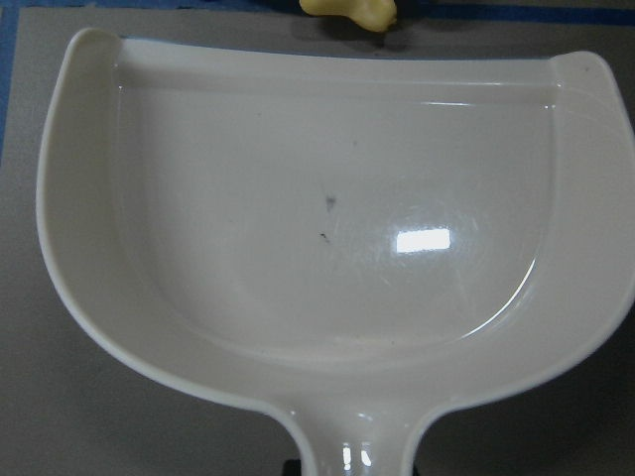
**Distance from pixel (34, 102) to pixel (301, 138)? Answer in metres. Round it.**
0.15 metres

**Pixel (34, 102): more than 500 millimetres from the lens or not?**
Nope

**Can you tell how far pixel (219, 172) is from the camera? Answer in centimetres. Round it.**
23 centimetres

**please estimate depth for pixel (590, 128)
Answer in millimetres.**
223 millimetres

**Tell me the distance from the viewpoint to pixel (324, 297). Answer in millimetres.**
216 millimetres

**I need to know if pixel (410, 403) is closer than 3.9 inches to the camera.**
Nope

